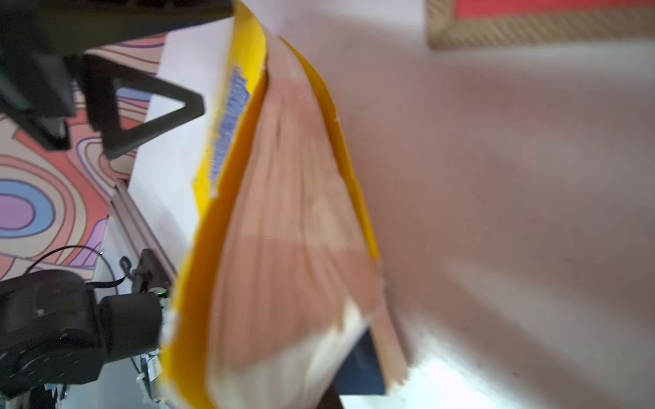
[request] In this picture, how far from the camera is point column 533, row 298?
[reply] 5.0 in
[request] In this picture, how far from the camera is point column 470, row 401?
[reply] 5.3 in
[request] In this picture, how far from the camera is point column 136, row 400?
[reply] 12.8 in
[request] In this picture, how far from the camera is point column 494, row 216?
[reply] 5.5 in
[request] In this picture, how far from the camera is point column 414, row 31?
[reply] 6.7 in
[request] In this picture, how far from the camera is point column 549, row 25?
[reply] 5.4 in
